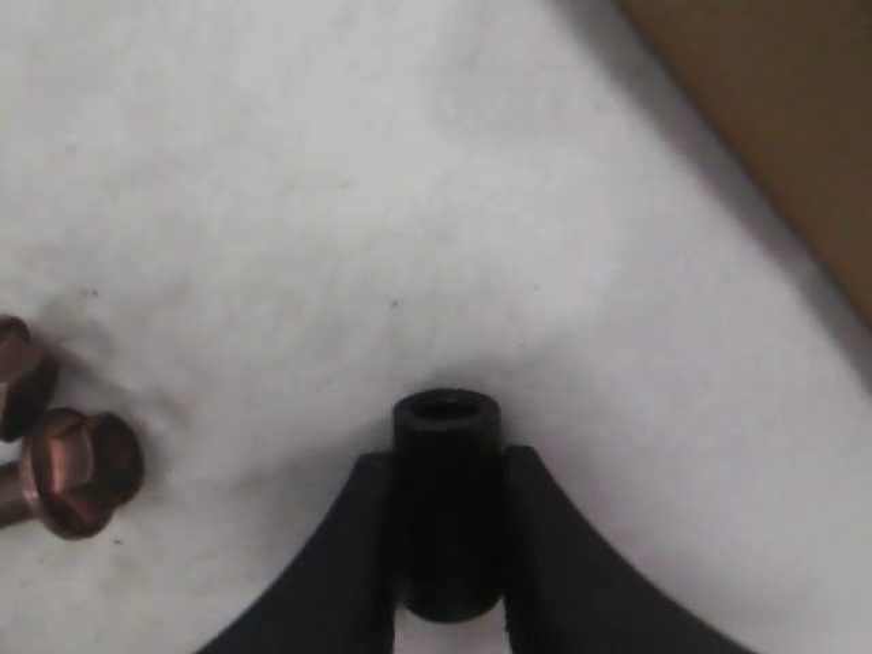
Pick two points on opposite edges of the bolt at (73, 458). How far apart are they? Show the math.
True size: about 1.9 cm
Endpoints: (65, 537), (78, 412)
Size in pixels = sqrt((78 - 65)^2 + (537 - 412)^2) = 126 px
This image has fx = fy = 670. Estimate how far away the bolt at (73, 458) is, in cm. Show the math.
Distance from the camera = focal length * true size / size in pixels = 670 * 1.9 / 126 = 10.1 cm
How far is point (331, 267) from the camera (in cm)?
11.3
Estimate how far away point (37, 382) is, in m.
0.10
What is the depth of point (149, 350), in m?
0.11
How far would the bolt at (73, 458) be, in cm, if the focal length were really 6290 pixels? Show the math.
Distance from the camera = focal length * true size / size in pixels = 6290 * 1.9 / 126 = 94.8 cm
